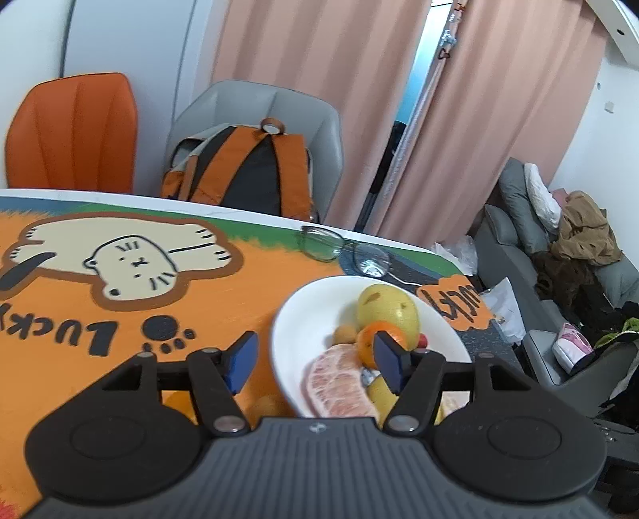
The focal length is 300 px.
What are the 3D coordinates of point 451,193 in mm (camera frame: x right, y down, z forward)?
(851, -458, 1691)

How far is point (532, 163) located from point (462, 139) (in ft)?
2.62

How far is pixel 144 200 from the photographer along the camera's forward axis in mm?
400

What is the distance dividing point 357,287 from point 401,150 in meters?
1.43

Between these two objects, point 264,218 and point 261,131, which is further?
point 261,131

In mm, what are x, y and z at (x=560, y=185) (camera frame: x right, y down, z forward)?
(2006, -665, 1756)

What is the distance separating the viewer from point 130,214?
363 mm

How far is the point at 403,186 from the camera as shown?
5.295 ft

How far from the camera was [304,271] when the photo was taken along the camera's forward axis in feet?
1.23

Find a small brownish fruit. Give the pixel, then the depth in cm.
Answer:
(267, 405), 20.3 cm

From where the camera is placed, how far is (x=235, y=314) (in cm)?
29.1

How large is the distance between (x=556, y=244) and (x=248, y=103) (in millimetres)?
1855

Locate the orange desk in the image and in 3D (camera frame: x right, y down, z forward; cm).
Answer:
(248, 288), at (-7.6, 2.4, 32.5)

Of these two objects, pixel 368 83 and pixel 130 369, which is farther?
pixel 368 83

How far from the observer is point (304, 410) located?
0.630 ft

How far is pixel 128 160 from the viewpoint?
2.413 ft

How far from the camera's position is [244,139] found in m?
0.65

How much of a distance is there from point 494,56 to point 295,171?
1491 mm

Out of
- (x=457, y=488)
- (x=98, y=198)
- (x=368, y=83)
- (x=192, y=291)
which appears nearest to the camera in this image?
(x=457, y=488)
